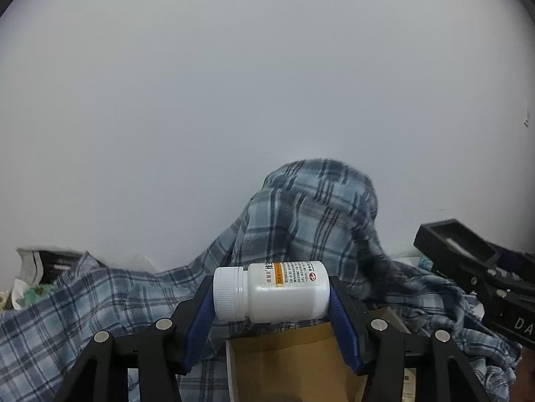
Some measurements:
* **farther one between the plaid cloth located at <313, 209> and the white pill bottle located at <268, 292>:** The plaid cloth
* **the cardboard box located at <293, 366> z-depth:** 25.4 centimetres
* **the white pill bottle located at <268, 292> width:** 3.1 centimetres
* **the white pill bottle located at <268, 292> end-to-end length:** 5.6 centimetres
